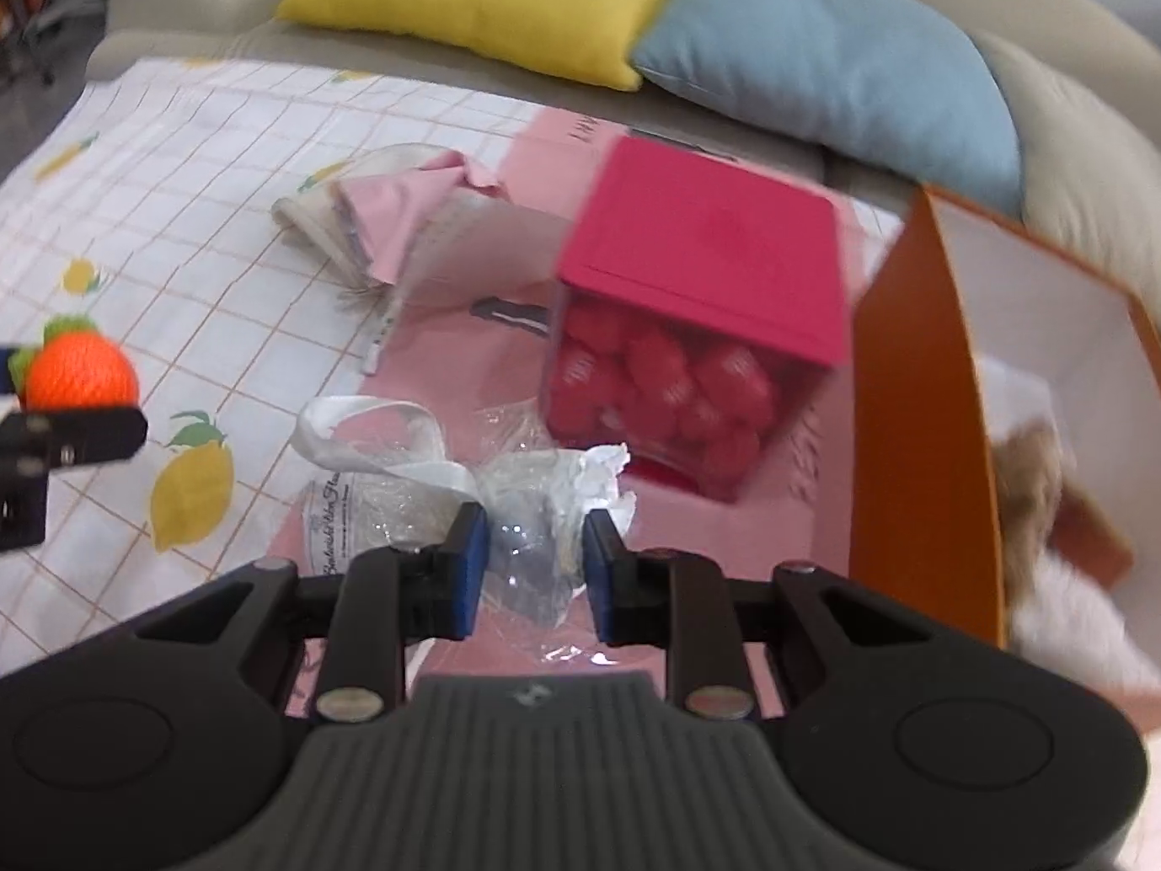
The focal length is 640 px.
For a two-finger grasp, how wide is the box at x=698, y=321? Tell me briefly. -> Around 11.4 cm across.
Work out how far the box at x=698, y=321 is from the lemon-print cloth at x=141, y=222. Tell me briefly. -> ~43.2 cm
Can you tell how far the box at x=698, y=321 is from the camera? Answer in a sentence. -> That's 23.3 cm.
